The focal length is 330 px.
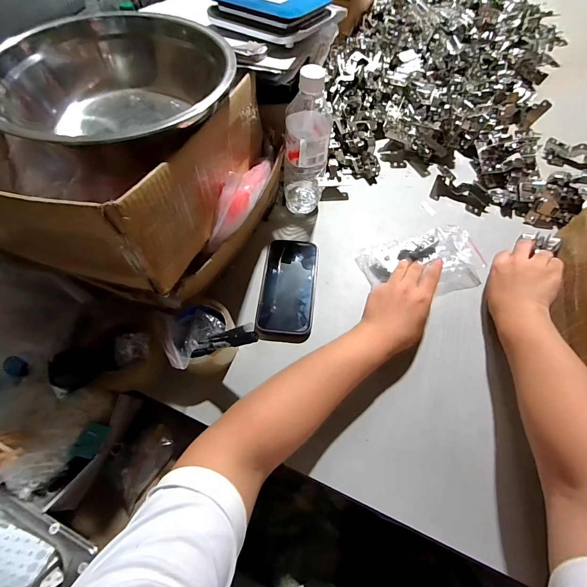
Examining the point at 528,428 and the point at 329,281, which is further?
the point at 329,281

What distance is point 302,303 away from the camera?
48.9 cm

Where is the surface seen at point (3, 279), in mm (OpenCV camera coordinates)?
(-343, -17, 388)

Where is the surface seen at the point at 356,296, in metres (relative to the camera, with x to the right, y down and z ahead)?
(0.097, 0.004, 0.506)

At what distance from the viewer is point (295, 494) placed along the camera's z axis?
520 millimetres

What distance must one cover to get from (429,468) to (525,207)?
46.7 cm

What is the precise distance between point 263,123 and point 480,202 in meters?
0.394

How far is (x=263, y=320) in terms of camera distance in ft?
1.578

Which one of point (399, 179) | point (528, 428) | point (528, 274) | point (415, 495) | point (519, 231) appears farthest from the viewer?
point (399, 179)

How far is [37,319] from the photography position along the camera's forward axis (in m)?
0.418

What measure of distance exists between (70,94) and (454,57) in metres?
0.802

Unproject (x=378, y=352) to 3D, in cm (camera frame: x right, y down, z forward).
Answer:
(10.2, 7.0, 39.7)

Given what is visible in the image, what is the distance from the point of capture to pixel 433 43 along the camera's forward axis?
0.811 m

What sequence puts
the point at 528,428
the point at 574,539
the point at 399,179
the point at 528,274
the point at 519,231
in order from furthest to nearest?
the point at 399,179, the point at 519,231, the point at 528,274, the point at 528,428, the point at 574,539

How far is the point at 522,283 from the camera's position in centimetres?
43.0

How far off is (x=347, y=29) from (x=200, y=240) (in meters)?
0.798

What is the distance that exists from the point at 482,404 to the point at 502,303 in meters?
0.131

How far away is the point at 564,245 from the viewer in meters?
0.499

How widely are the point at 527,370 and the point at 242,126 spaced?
17.12 inches

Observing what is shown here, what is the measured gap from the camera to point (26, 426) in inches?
15.76

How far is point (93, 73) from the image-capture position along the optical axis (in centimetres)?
37.1

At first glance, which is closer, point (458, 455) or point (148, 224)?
point (148, 224)

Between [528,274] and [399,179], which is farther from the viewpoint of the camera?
[399,179]
